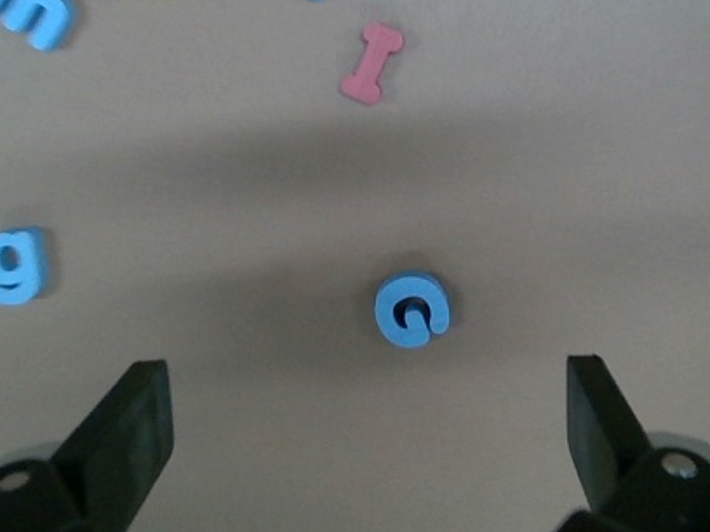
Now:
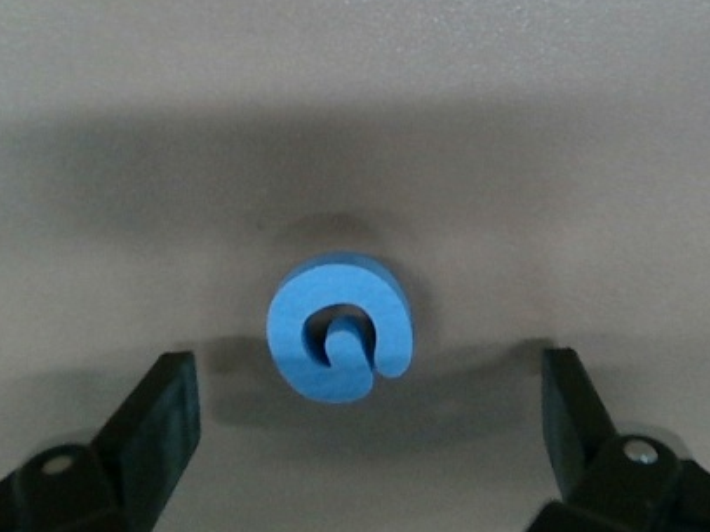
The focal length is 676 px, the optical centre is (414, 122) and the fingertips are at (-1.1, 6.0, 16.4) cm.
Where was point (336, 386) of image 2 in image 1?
[410, 338]
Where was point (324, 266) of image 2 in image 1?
[404, 278]
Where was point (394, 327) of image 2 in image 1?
[439, 308]
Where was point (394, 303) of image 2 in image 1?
[439, 296]
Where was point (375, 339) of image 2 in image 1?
[430, 314]
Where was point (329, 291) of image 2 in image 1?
[407, 290]
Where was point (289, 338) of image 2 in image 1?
[386, 313]
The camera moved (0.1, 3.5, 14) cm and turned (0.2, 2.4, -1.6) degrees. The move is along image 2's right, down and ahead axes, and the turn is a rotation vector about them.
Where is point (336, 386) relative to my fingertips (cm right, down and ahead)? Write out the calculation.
Match in image 1: (410, 338)
Lens distortion: small
Without the rotation = (410, 338) rotated by (-0.2, -2.4, 1.6) degrees = (376, 340)
Disparity in y = 340 - 386 = -46 px
Pixels from centre = 340 - 122 = 218 px
Depth = (focal length * move down - pixels from centre * move ahead) / disparity = (676 * 3.5 - 218 * 14) / (-46) = (2366 - 3052) / (-46) = -686 / (-46) = 14.9 cm
Right of the camera = (x - centre x) * depth / focal length = (336 - 414) * 14.9 / 676 = -1.7 cm
Down from the camera = (y - centre y) * depth / focal length = (386 - 122) * 14.9 / 676 = 5.8 cm
From the fingertips = (right, down, depth) - fingertips = (-1.7, 5.8, 14.9) - (-1.1, 6.0, 16.4) = (-0.6, -0.2, -1.5) cm
Would closing now pinch that exact spot? yes
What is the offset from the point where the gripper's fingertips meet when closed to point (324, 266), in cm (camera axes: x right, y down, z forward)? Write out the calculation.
Match in image 1: (404, 278)
Lens distortion: small
Without the rotation = (404, 278) rotated by (-0.2, -2.4, 1.6) degrees = (371, 280)
Disparity in x = 371 - 324 = 47 px
Pixels from centre = 371 - 414 = -43 px
Depth = (focal length * move right - pixels from centre * move ahead) / disparity = (676 * 0.1 - (-43) * 14) / 47 = (67.6 - (-602)) / 47 = 669.6 / 47 = 14.2 cm
Right of the camera = (x - centre x) * depth / focal length = (324 - 414) * 14.2 / 676 = -1.9 cm
Down from the camera = (y - centre y) * depth / focal length = (266 - 122) * 14.2 / 676 = 3.0 cm
From the fingertips = (right, down, depth) - fingertips = (-1.9, 3.0, 14.2) - (-1.1, 6.0, 16.4) = (-0.8, -3.0, -2.2) cm
Would closing now pinch that exact spot? no
